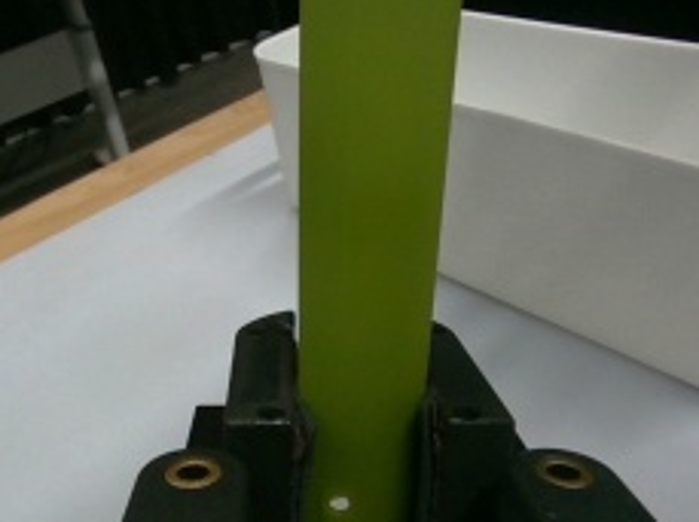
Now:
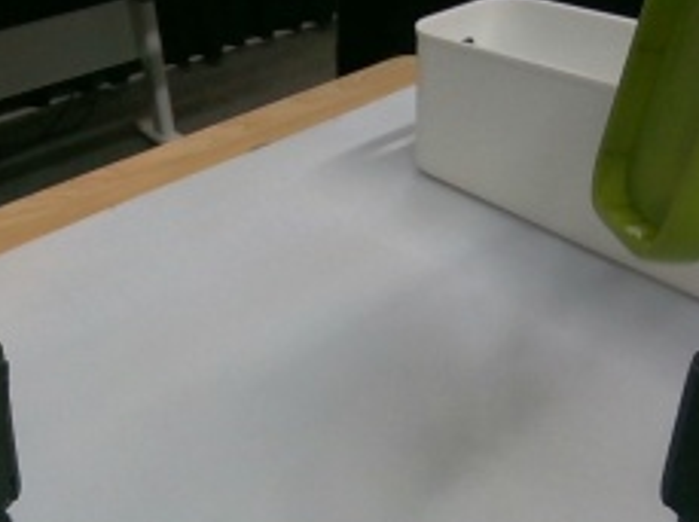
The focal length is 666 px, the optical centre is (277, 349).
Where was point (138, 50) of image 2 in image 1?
[84, 81]
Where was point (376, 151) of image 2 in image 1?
[253, 188]
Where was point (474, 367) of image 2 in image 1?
hidden
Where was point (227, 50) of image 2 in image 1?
[183, 68]
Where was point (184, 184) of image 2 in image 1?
[38, 250]
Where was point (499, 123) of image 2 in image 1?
hidden
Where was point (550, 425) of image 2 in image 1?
out of view
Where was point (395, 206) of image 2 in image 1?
[263, 254]
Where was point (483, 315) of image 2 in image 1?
hidden
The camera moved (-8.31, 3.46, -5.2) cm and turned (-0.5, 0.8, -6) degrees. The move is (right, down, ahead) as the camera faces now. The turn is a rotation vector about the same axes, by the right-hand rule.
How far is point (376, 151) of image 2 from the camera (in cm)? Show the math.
Same point in image 1: (253, 188)
Lens distortion: small
With the camera's turn undone = (253, 188) rotated by (0.5, -0.8, 6) degrees = (261, 180)
Shift in x = 261 − 376 = -115 px
Pixels from centre = 261 − 277 = -16 px
Depth = (focal length × move right − pixels from centre × move ahead) / shift = (666 × (-8.31) − (-16) × (-5.2)) / (-115) = (-5534.46 − 83.2) / (-115) = -5617.66 / (-115) = 48.8 cm
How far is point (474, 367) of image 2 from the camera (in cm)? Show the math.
Same point in image 1: hidden, so can't triangulate
Depth by eye ≈ 31.5 cm
